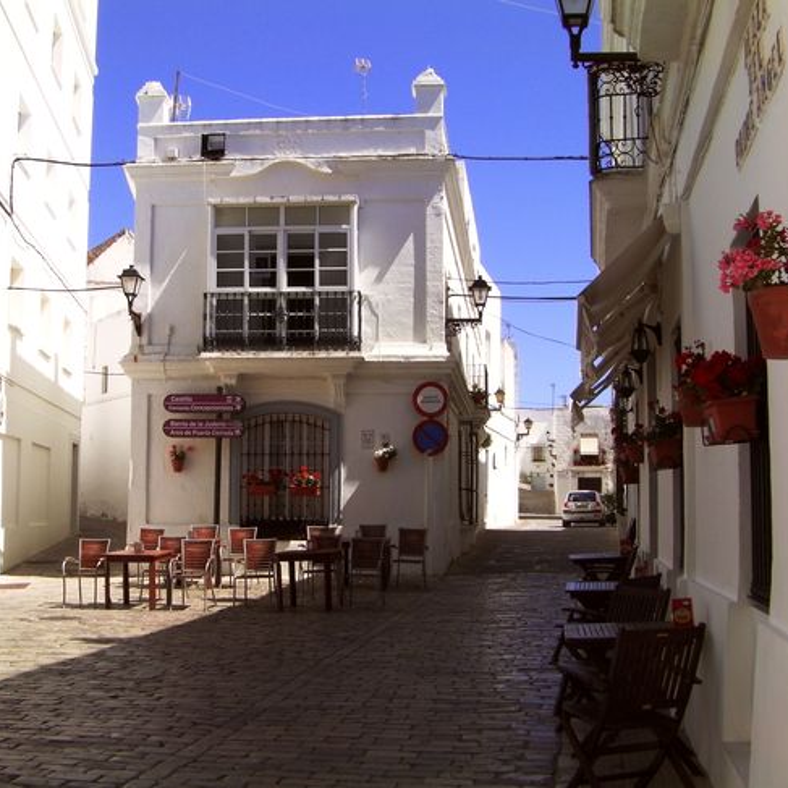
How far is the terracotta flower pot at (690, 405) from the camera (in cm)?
571.9
